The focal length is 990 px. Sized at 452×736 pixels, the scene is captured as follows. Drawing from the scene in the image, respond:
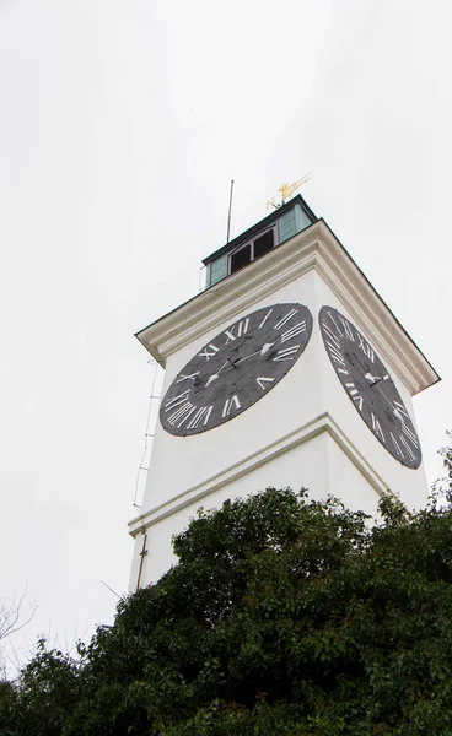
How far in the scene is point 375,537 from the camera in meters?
10.6

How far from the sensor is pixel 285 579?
10070 millimetres

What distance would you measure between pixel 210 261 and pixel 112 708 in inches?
641

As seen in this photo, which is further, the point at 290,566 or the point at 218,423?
the point at 218,423

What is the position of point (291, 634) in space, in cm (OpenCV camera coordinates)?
(63, 255, 941)

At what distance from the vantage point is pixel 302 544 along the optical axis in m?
10.6

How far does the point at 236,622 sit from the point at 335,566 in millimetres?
1250

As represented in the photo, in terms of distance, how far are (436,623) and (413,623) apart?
0.95 ft

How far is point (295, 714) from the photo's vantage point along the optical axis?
29.0 feet

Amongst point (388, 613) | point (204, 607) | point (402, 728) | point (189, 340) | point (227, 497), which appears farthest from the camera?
point (189, 340)

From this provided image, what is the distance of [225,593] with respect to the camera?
432 inches

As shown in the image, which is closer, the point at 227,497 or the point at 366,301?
the point at 227,497

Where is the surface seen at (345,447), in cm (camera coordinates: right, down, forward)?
(190, 126, 1566)

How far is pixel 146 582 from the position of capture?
1528 centimetres

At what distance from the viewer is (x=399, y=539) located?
1009 cm

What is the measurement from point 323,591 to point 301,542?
101cm

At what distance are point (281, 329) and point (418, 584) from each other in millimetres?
10223

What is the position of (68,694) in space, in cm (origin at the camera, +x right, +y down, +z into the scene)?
(-163, 339, 1021)

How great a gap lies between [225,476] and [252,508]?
171 inches

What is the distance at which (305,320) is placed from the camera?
60.8 ft

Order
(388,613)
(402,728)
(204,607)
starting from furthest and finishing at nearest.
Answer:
(204,607), (388,613), (402,728)

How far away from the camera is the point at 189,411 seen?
1861cm
